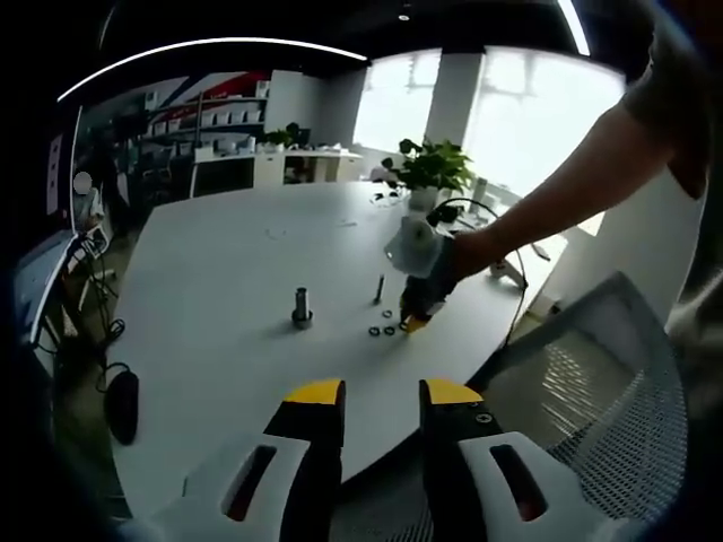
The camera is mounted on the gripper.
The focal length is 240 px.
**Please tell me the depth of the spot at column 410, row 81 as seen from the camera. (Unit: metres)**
Approx. 2.793 metres.

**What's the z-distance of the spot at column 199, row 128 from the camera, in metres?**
Approx. 3.226 metres.

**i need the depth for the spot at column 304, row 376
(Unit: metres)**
Approx. 0.289 metres.

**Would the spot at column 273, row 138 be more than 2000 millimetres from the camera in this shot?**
Yes.

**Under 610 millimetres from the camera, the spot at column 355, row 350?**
Yes.

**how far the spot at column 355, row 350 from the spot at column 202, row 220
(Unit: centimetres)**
Approx. 69.6 centimetres.

